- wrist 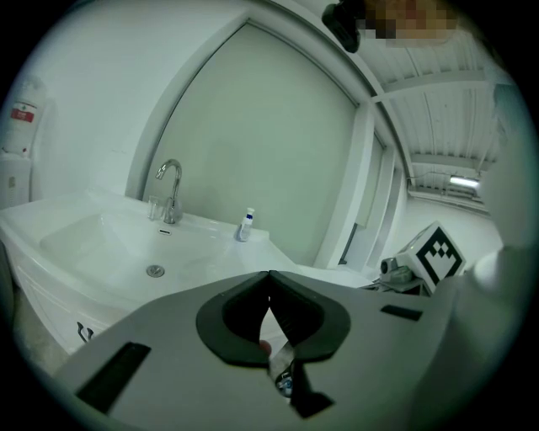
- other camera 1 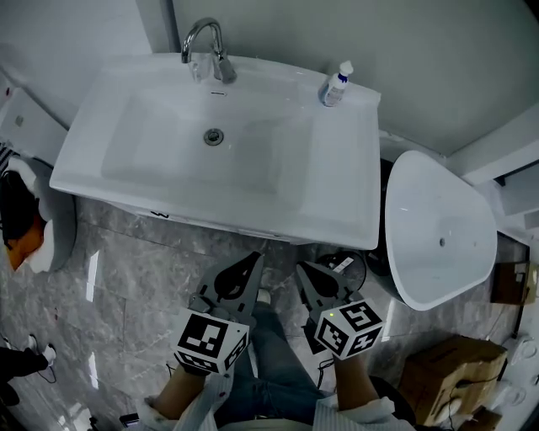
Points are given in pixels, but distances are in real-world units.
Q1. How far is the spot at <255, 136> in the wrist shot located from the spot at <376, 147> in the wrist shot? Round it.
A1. about 202 centimeters

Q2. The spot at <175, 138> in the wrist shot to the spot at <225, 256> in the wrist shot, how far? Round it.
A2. about 68 centimeters

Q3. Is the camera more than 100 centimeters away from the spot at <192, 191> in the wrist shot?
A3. nope

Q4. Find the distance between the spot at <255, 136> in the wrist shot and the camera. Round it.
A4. about 74 centimeters

